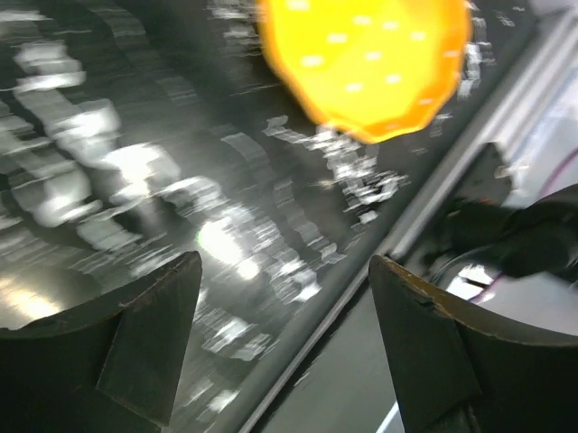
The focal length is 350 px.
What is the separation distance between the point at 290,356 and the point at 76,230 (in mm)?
187

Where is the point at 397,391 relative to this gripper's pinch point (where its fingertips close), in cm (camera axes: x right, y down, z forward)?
(3.8, 3.8, -3.3)

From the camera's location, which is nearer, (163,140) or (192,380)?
(163,140)

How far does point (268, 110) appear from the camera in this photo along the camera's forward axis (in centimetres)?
25.4

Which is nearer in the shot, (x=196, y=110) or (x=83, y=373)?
(x=83, y=373)

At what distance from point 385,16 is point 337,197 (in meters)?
0.15

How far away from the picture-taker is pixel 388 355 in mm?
127

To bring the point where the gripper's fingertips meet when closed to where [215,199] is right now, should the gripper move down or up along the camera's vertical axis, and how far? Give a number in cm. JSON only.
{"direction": "up", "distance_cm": 3.3}

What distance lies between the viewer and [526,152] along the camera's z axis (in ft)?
1.34

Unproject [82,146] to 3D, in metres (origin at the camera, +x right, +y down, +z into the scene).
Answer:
(-0.121, -0.043, 0.203)

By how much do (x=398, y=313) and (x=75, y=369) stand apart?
91 millimetres

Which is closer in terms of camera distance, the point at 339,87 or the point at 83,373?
the point at 83,373

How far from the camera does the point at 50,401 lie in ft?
0.20

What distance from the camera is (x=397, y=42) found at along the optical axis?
28.7 centimetres

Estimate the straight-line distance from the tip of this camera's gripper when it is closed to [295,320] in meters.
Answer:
0.15

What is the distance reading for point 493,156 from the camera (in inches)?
14.53

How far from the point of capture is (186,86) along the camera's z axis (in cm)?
22.5

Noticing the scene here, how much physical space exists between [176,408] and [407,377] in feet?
0.68

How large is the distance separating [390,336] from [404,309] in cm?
1.9

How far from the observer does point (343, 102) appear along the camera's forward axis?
27.1 cm

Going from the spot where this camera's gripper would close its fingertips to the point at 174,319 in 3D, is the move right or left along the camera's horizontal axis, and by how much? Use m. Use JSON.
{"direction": "left", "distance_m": 0.037}

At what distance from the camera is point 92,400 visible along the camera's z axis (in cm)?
6.9

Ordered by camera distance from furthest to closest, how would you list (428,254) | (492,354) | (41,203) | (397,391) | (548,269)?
1. (428,254)
2. (548,269)
3. (41,203)
4. (397,391)
5. (492,354)

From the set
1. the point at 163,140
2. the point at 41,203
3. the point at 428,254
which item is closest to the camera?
the point at 41,203

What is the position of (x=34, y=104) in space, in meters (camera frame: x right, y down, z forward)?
(-0.139, -0.063, 0.189)

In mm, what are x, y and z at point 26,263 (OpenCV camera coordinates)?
(-150, 25, 198)

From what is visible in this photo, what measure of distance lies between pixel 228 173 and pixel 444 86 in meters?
0.21
